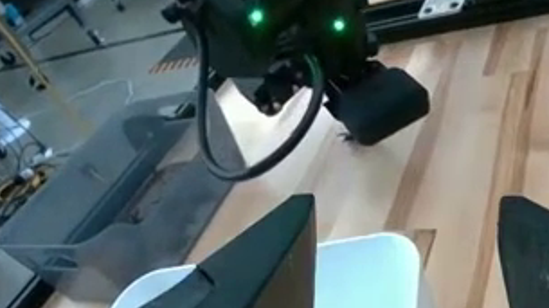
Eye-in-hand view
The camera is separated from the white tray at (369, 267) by 32 cm.
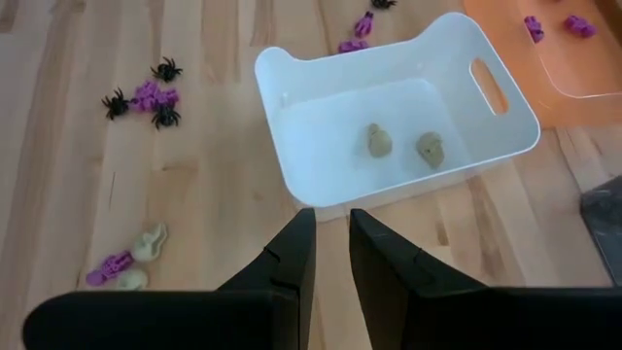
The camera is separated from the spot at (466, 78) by 29 cm.
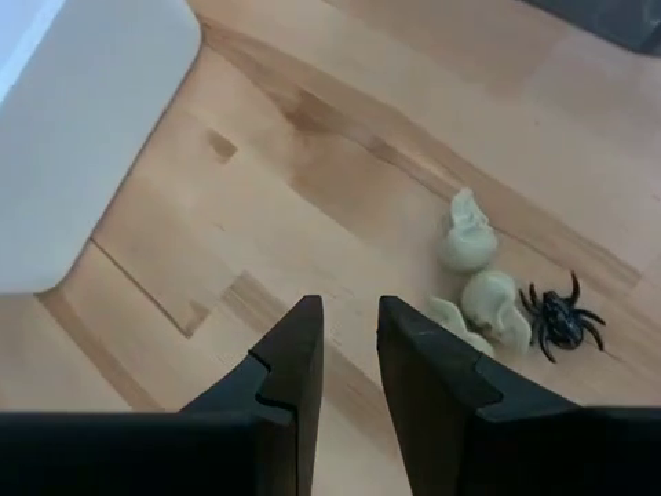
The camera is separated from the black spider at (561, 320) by 17 cm.
